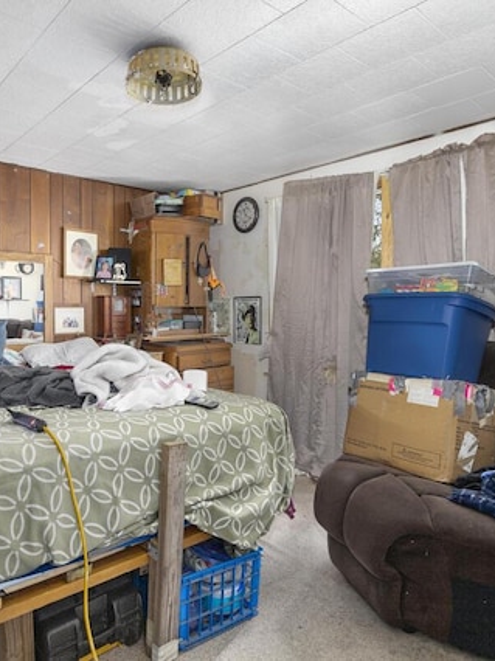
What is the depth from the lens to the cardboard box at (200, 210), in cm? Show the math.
Edges: (182, 208), (221, 208)
True size across the view ≈ 34.5 cm
Size in the image = 221 - 182 = 39 px
Focal length ≈ 460 px
Depth = focal length · true size / size in the image = 460 · 34.5 / 39 = 406.9 cm
